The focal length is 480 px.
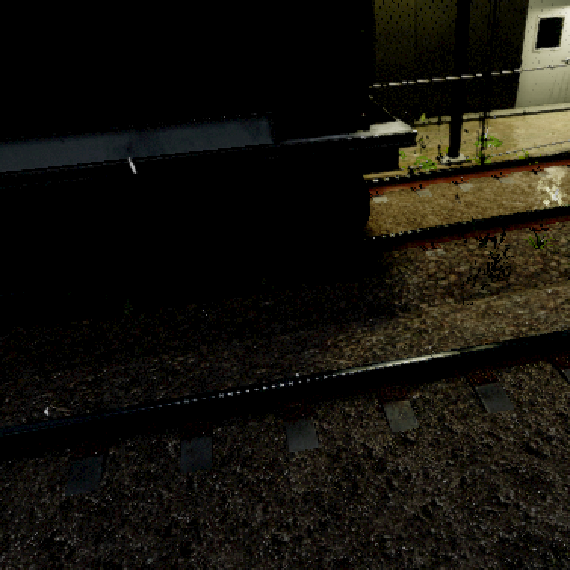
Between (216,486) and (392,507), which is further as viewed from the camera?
(216,486)

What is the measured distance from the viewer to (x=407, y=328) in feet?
14.4

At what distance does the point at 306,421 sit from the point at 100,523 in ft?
4.61

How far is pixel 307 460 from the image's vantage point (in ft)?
10.2

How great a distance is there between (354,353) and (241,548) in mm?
1906

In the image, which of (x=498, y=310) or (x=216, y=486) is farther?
(x=498, y=310)

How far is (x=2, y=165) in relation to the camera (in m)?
4.54

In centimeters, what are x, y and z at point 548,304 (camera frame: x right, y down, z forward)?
(258, 20, 445)

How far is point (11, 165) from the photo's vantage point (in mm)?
4539

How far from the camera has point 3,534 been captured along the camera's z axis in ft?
9.77

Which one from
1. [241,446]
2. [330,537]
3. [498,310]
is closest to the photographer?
[330,537]

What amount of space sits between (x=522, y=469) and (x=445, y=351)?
3.43 ft

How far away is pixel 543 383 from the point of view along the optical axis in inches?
135

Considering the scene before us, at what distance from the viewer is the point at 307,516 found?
9.01 ft

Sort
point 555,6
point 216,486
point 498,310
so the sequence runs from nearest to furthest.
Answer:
point 216,486 → point 498,310 → point 555,6

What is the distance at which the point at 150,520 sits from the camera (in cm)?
290

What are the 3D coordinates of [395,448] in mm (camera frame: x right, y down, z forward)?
(744, 1102, 3094)

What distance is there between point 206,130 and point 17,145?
1.58 meters

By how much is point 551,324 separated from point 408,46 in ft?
30.9

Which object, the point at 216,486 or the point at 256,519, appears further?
the point at 216,486

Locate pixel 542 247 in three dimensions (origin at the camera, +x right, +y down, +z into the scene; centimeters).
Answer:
(299, -43, 535)

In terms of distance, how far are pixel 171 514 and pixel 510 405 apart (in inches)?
94.1

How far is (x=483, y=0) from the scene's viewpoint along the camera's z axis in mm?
11590
